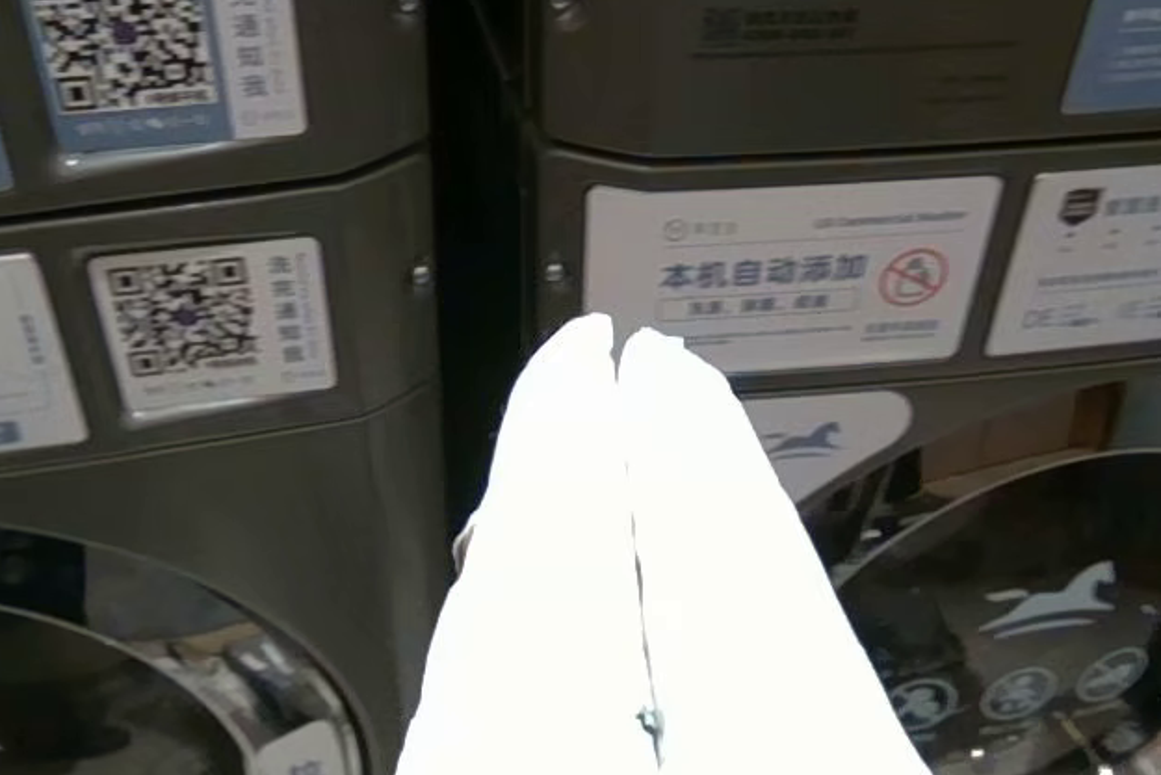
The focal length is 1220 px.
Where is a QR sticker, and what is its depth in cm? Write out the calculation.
Location: (210, 309)
Endpoints: (107, 340), (328, 307)
Span in the image = sqrt((328 - 107)**2 + (340 - 307)**2) = 223 px
Real span ~ 10.2 cm
Depth = focal length * real span / span in the image = 1220 * 10.2 / 223 = 55.8 cm
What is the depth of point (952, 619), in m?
0.798
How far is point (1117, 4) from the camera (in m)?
0.510
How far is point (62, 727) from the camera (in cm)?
75.6
